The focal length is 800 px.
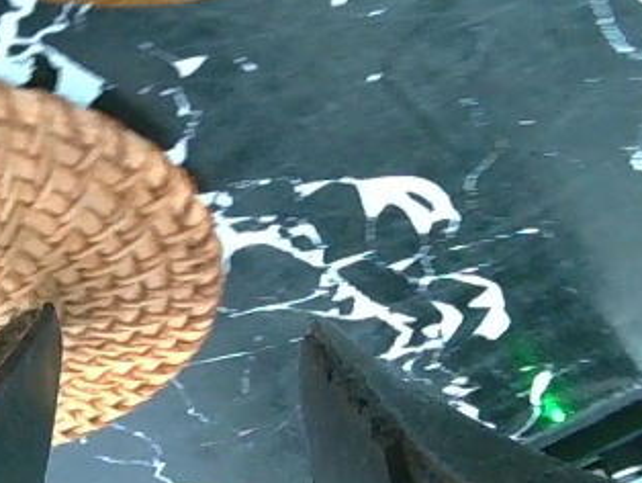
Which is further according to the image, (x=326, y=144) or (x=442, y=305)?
(x=442, y=305)

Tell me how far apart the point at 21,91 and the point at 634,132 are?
0.120 meters

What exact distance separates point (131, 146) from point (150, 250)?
0.023 m

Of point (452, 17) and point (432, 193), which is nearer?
point (452, 17)

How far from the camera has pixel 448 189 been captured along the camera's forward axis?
0.542 feet

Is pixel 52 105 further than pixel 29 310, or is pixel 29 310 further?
pixel 29 310

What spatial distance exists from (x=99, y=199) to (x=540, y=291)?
119mm

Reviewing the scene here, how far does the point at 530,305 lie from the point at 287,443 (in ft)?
0.245

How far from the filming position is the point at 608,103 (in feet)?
0.529

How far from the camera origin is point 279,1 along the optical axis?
119 mm

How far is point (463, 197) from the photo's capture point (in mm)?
168

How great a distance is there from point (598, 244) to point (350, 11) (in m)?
0.099

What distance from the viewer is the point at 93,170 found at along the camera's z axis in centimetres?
12.3

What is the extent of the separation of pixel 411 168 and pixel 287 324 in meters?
0.048

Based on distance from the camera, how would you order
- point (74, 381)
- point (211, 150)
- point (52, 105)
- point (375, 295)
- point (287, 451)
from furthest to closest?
point (287, 451) > point (375, 295) > point (74, 381) > point (211, 150) > point (52, 105)

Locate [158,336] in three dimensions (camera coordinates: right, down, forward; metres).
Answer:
(-0.032, 0.019, 0.158)

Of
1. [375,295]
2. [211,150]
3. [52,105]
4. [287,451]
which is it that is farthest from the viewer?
[287,451]

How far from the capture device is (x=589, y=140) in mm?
167

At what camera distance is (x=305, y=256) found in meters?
0.166

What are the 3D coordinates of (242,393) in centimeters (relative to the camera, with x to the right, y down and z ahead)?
(-2.0, 3.8, 19.9)

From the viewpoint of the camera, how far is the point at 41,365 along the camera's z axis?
12.7 centimetres

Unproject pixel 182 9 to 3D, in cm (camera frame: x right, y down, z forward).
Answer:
(-2.0, -3.4, 11.5)

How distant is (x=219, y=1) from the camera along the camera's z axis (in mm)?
116
